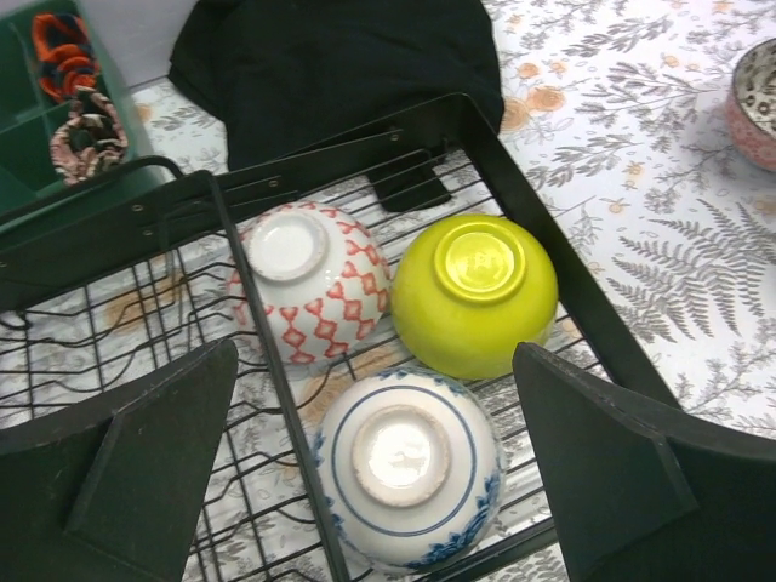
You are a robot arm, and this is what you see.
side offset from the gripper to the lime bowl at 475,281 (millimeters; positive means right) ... +55
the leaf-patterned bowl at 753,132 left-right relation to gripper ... right
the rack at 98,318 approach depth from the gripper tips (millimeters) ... 136
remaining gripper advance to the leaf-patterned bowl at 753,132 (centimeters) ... 22
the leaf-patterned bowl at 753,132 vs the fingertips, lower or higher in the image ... higher
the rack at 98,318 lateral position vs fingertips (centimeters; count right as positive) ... -22
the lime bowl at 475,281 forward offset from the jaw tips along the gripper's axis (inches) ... 4
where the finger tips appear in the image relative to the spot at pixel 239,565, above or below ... above
